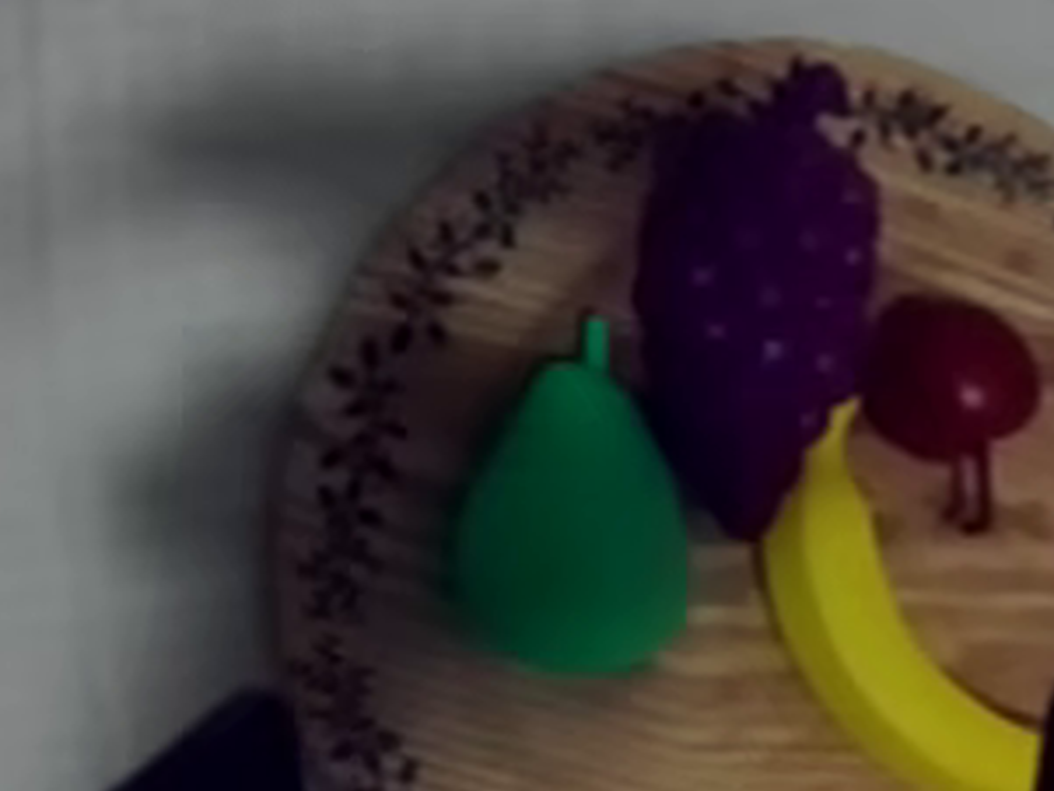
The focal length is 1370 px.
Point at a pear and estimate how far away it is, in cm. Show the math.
Location: (569, 523)
Edges: (511, 415), (620, 669)
Apparent size = √((620 - 511)² + (669 - 415)²) = 276 px
Real size ≈ 7.0 cm
Depth = focal length · real size / apparent size = 1370 · 7.0 / 276 = 34.7 cm
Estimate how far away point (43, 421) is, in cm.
34.0
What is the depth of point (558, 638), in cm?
33.4
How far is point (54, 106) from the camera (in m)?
0.341
